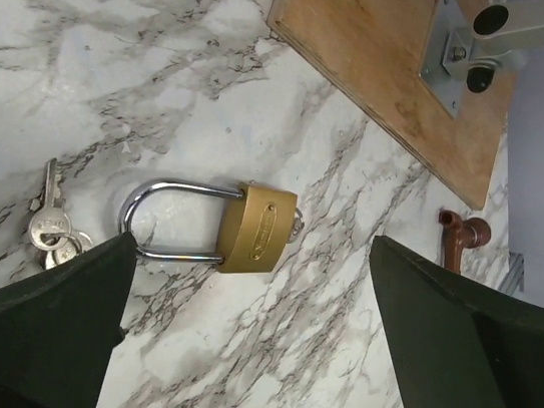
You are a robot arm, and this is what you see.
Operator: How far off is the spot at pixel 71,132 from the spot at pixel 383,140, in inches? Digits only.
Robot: 10.7
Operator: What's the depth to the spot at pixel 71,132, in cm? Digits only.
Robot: 17.8
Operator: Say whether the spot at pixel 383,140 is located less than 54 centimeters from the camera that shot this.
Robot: yes
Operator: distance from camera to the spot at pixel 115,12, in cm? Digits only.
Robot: 18.4
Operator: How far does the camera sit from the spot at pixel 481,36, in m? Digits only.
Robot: 0.337
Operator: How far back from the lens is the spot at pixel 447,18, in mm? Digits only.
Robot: 384
